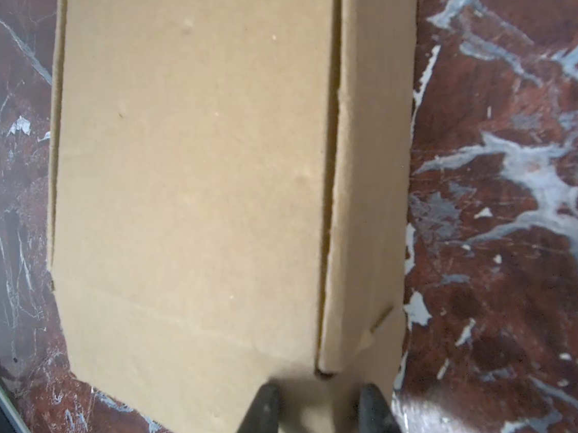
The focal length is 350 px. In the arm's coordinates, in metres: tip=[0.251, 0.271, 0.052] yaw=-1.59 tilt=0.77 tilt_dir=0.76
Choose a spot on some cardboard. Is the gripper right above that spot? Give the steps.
Cardboard: at (235, 21)
Where the gripper would land: (309, 399)
Error right in the image ≈ -0.019 m
Error up in the image ≈ 0.100 m
Image right, in the arm's axes = (cos(yaw), sin(yaw)) = (cos(-1.59), sin(-1.59)) = (-0.019, -1.000)
Image up, in the arm's axes = (-sin(yaw), cos(yaw)) = (1.000, -0.019)
Move = error right · image right + error up · image up = -0.019 · (-0.019, -1.000) + 0.100 · (1.000, -0.019) = (0.100, 0.017) m
Target = tip + move = (0.251, 0.271) + (0.100, 0.017) = (0.351, 0.288) m
Distance to move = √(0.100² + 0.017²) = 0.101 m
Lined up (within 0.02 m)? 0.101 ≥ 0.02, so no
